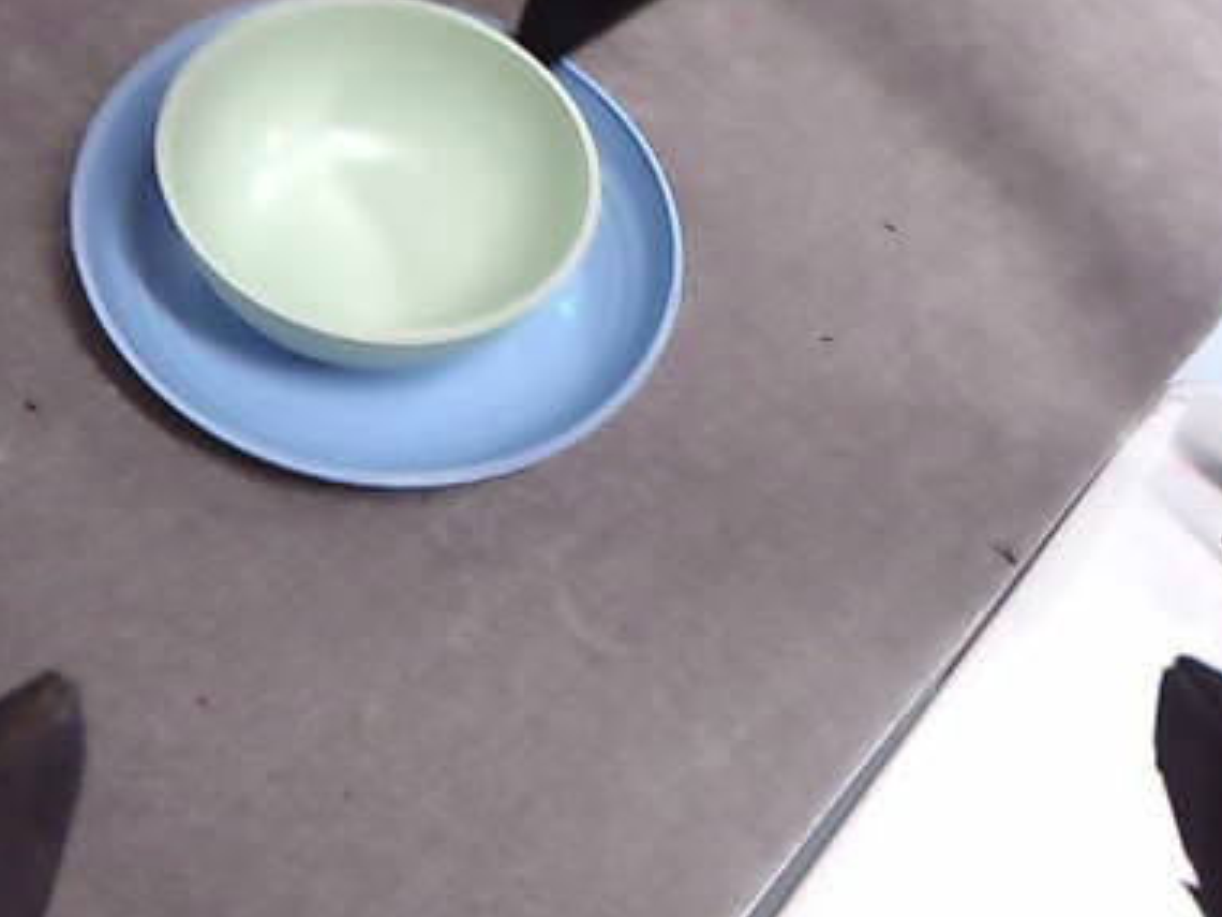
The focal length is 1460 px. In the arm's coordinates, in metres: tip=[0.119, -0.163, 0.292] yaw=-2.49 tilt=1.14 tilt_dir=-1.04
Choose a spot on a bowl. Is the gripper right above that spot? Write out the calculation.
Bowl: at (377, 168)
Going straight down, the gripper lands: below the image
Offset right in the image ~ -0.033 m
Offset up in the image ~ 0.344 m
Image right, in the arm's axes = (cos(yaw), sin(yaw)) = (cos(-2.49), sin(-2.49)) = (-0.795, -0.606)
Image up, in the arm's axes = (-sin(yaw), cos(yaw)) = (0.606, -0.795)
Move = offset right * image right + offset up * image up = -0.033 * (-0.795, -0.606) + 0.344 * (0.606, -0.795) = (0.235, -0.253) m
Goal = tip + move = (0.119, -0.163) + (0.235, -0.253) = (0.354, -0.416) m
Distance to move = sqrt(0.235**2 + (-0.253)**2) = 0.345 m
Lined up (within 0.02 m)? 0.345 >= 0.02, so no
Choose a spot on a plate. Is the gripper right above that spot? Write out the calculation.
Plate: at (506, 403)
Going straight down, the gripper lands: below the image
Offset right in the image ~ 0.023 m
Offset up in the image ~ 0.264 m
Image right, in the arm's axes = (cos(yaw), sin(yaw)) = (cos(-2.49), sin(-2.49)) = (-0.795, -0.606)
Image up, in the arm's axes = (-sin(yaw), cos(yaw)) = (0.606, -0.795)
Move = offset right * image right + offset up * image up = 0.023 * (-0.795, -0.606) + 0.264 * (0.606, -0.795) = (0.142, -0.224) m
Goal = tip + move = (0.119, -0.163) + (0.142, -0.224) = (0.261, -0.387) m
Distance to move = sqrt(0.142**2 + (-0.224)**2) = 0.265 m
Lined up (within 0.02 m)? 0.265 >= 0.02, so no
